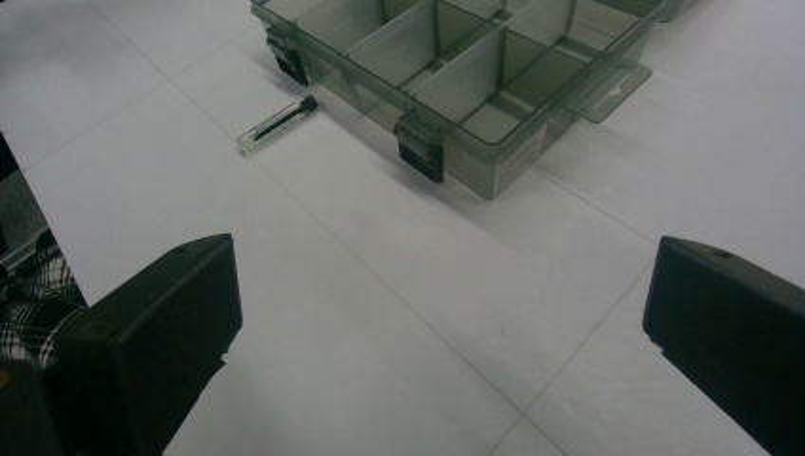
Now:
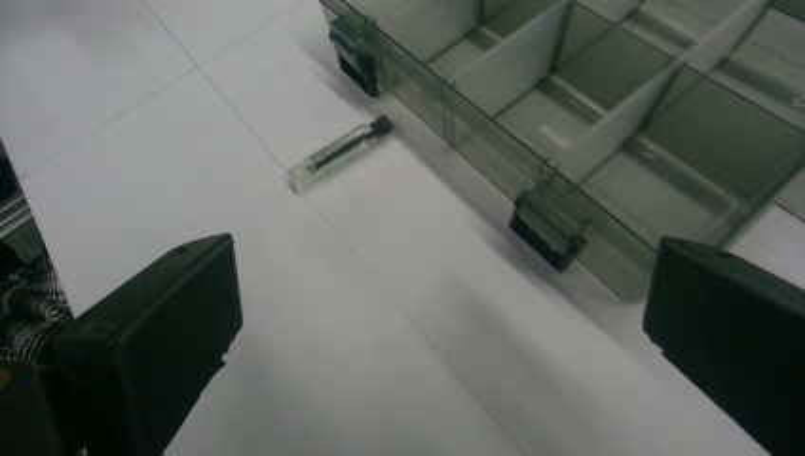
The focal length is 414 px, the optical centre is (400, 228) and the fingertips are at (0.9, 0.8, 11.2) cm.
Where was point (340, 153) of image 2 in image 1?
[278, 124]
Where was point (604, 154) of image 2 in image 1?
[474, 105]
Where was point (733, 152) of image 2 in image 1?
[552, 88]
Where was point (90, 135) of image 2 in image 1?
[82, 135]
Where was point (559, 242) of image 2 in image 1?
[424, 152]
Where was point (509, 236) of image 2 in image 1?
[402, 166]
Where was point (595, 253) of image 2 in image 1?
[454, 161]
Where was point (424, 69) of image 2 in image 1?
[329, 50]
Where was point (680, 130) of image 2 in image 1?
[524, 82]
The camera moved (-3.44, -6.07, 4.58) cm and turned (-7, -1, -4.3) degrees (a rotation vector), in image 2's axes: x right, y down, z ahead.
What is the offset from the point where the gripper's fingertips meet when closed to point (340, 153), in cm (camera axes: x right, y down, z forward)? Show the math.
In image 1: (278, 124)
Lens distortion: small
Without the rotation = (278, 124) rotated by (7, 1, 4.3) degrees = (291, 60)
Parallax in y = 60 - 153 = -93 px
Pixels from centre = 60 - 228 = -168 px
Depth = (focal length * move down - pixels from centre * move ahead) / parallax = (414 * (-6.07) - (-168) * 4.58) / (-93) = (-2512.98 - (-769.44)) / (-93) = -1743.54 / (-93) = 18.7 cm
Right of the camera = (x - centre x) * depth / focal length = (340 - 400) * 18.7 / 414 = -2.7 cm
Down from the camera = (y - centre y) * depth / focal length = (153 - 228) * 18.7 / 414 = -3.4 cm
From the fingertips = (right, down, depth) - fingertips = (-2.7, -3.4, 18.7) - (0.9, 0.8, 11.2) = (-3.6, -4.2, 7.5) cm
Would the fingertips close on that exact spot? no
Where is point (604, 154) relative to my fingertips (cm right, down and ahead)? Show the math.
In image 1: (474, 105)
Lens distortion: small
Without the rotation = (474, 105) rotated by (7, 1, 4.3) degrees = (496, 54)
Parallax in x = 496 - 604 = -108 px
Pixels from centre = 496 - 400 = 96 px
Depth = (focal length * move right - pixels from centre * move ahead) / parallax = (414 * (-3.44) - 96 * 4.58) / (-108) = (-1424.16 - 439.68) / (-108) = -1863.84 / (-108) = 17.3 cm
Right of the camera = (x - centre x) * depth / focal length = (604 - 400) * 17.3 / 414 = 8.5 cm
Down from the camera = (y - centre y) * depth / focal length = (154 - 228) * 17.3 / 414 = -3.1 cm
From the fingertips = (right, down, depth) - fingertips = (8.5, -3.1, 17.3) - (0.9, 0.8, 11.2) = (7.6, -3.9, 6.1) cm
Would the fingertips close on that exact spot? no
